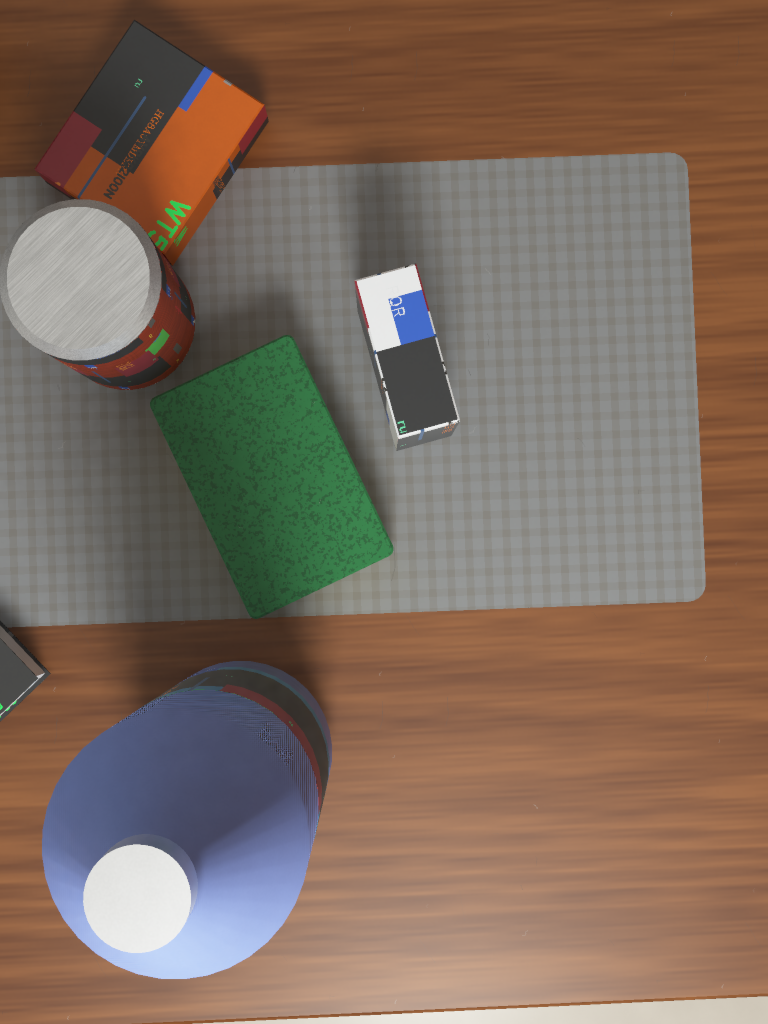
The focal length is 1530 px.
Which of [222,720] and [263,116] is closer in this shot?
[222,720]

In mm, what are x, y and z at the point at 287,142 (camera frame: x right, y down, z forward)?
(-47, -180, 744)

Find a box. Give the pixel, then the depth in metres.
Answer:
(154,138), 0.714 metres

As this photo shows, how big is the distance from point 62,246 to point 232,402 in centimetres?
11.6

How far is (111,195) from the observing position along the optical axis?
71.3cm

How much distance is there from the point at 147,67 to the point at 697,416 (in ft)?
1.012

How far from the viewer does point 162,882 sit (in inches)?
16.76

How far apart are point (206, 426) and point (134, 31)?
0.189m

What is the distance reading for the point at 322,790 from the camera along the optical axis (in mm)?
618

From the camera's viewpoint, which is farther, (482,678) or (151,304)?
(482,678)

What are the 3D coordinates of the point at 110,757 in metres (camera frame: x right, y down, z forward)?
(-0.087, 0.079, 0.490)

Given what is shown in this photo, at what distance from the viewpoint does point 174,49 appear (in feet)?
2.346

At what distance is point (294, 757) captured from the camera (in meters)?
0.542

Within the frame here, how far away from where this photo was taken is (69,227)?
24.41 inches

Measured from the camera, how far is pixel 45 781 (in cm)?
73.6

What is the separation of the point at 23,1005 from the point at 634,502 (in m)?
0.380

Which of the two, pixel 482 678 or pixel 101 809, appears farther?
pixel 482 678

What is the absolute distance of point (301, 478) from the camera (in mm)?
700
